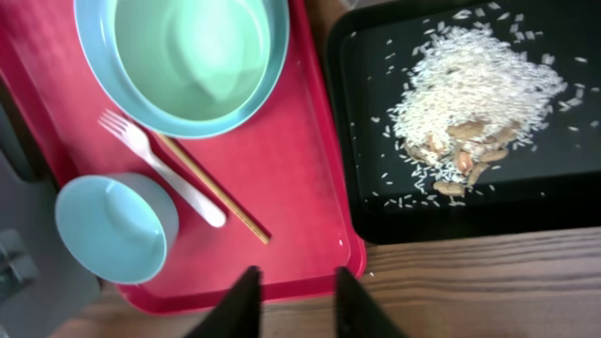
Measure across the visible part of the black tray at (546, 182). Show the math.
Actual size ≈ 20.3 cm
Edge pixels: (335, 122), (591, 122)
Size in pixels = 591 − 335 = 256 px
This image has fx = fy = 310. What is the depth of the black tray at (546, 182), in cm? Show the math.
Distance from the camera = focal length × actual size / size in pixels = 310 × 20.3 / 256 = 24.6 cm
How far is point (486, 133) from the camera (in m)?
0.251
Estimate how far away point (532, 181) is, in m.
0.264
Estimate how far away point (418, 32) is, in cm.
24.0
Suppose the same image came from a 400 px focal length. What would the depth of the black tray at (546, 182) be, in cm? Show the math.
Distance from the camera = focal length × actual size / size in pixels = 400 × 20.3 / 256 = 31.7 cm
